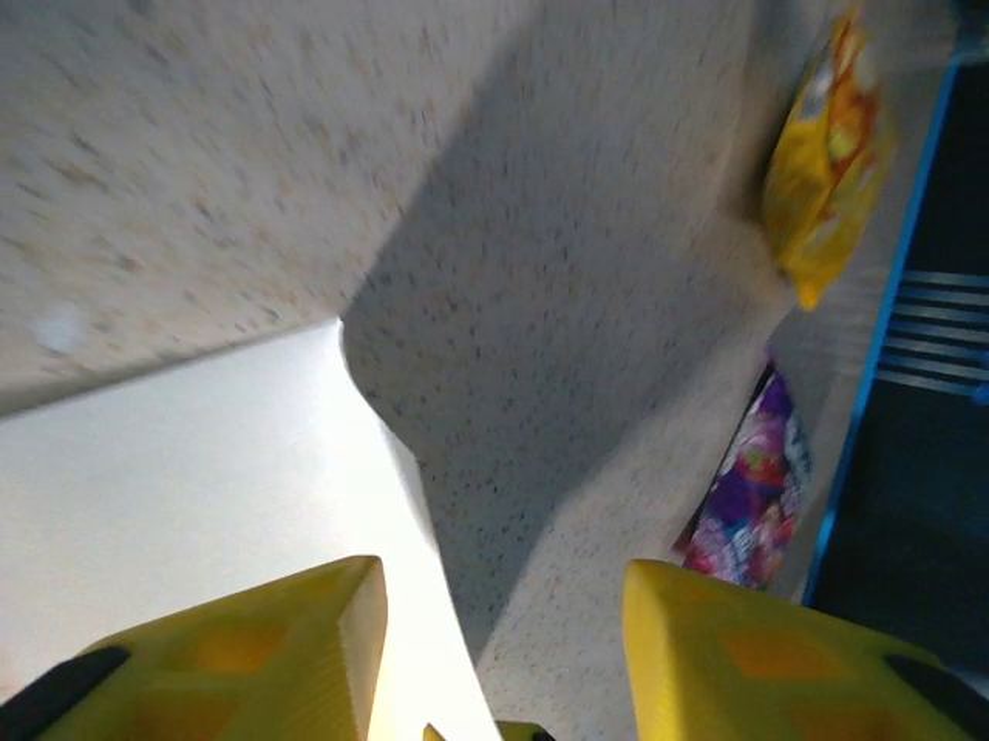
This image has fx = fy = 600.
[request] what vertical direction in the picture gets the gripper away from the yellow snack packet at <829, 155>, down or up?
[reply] Down
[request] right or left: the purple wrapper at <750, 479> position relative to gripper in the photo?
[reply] Right
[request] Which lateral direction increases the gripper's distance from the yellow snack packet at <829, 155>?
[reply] Left
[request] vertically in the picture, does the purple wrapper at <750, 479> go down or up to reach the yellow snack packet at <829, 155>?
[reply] Up
